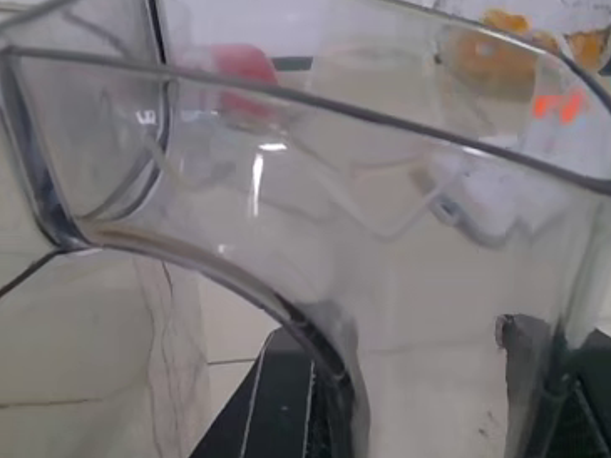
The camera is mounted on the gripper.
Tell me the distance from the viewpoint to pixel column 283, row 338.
approx. 3 inches
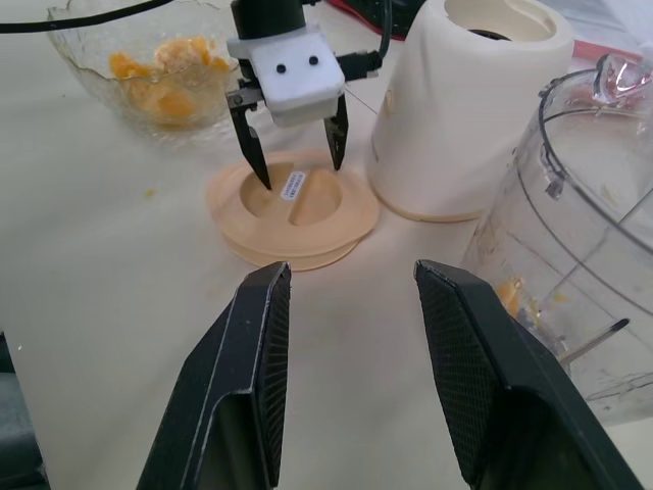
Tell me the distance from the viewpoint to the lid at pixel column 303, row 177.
approx. 13 inches
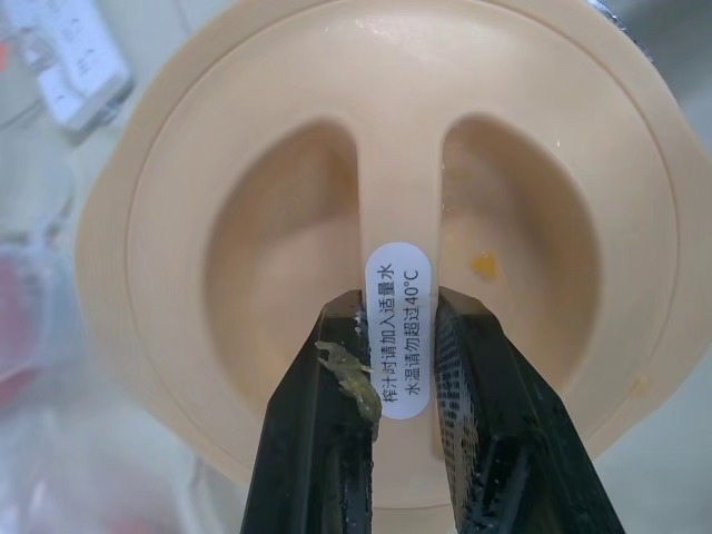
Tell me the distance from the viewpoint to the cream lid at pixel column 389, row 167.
approx. 3 inches
